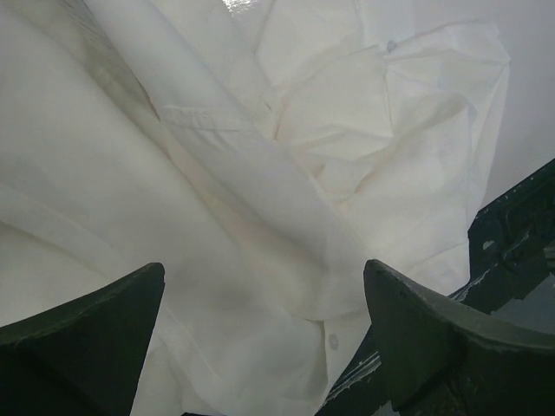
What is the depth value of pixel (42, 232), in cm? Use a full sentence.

Along the camera's viewing axis, pixel (42, 232) is 19.8 cm out.

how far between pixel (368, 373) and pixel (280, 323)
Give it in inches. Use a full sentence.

In the real scene, pixel (368, 373) and pixel (280, 323) are separated by 6.3 in, point to point.

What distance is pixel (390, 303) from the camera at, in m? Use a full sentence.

Looking through the camera, pixel (390, 303) is about 0.113 m away.

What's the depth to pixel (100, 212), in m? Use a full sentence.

The depth of pixel (100, 212) is 0.192 m.

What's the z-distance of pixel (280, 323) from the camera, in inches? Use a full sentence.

Pixel (280, 323) sits 8.1 in from the camera.

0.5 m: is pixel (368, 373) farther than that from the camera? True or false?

false

